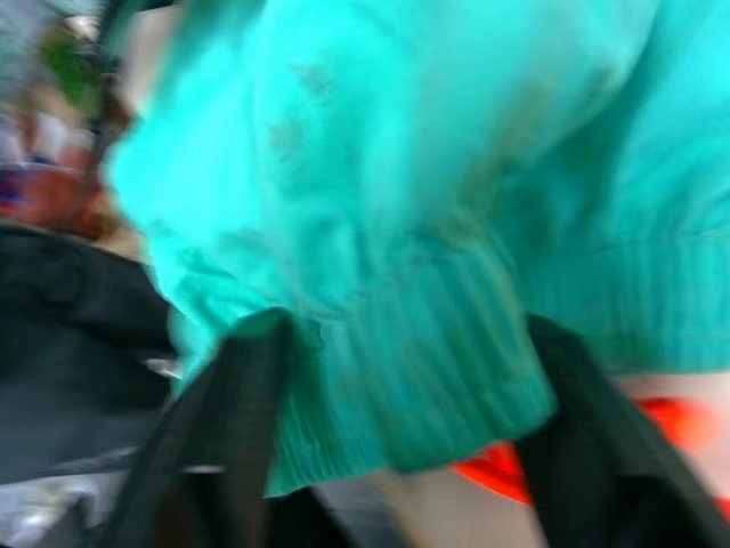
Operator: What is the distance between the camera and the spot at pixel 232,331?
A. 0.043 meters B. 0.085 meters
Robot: B. 0.085 meters
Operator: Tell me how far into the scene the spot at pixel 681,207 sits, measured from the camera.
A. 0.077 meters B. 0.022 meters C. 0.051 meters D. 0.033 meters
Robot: A. 0.077 meters
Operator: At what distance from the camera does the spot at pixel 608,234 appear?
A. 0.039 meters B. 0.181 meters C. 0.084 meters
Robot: C. 0.084 meters
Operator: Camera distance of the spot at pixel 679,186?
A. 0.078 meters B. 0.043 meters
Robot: A. 0.078 meters
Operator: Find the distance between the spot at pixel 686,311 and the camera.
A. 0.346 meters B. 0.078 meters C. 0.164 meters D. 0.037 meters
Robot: B. 0.078 meters
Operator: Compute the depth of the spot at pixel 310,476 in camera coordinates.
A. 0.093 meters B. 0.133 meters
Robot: A. 0.093 meters
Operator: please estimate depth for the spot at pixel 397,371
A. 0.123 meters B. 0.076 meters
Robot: B. 0.076 meters
